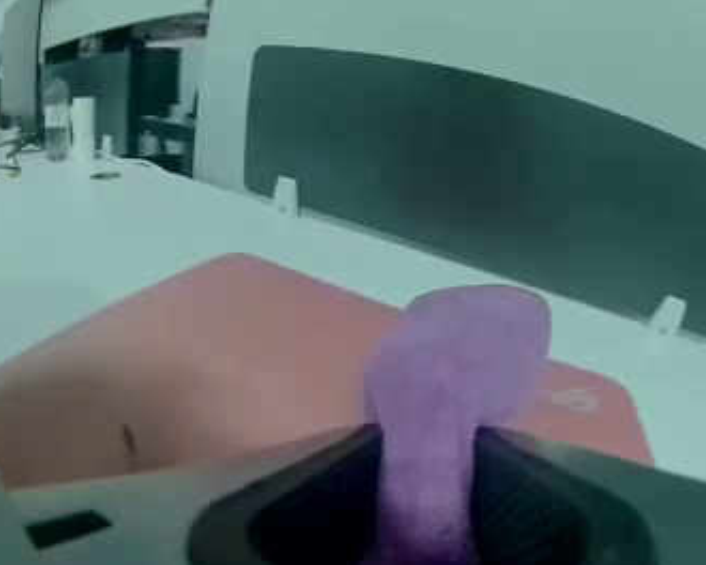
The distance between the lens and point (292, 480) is 7 cm.
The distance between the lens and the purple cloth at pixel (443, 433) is 9 cm.
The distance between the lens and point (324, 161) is 46 cm.
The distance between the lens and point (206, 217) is 47 cm.
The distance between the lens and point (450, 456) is 9 cm.
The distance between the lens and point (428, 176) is 40 cm.
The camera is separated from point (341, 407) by 21 cm.
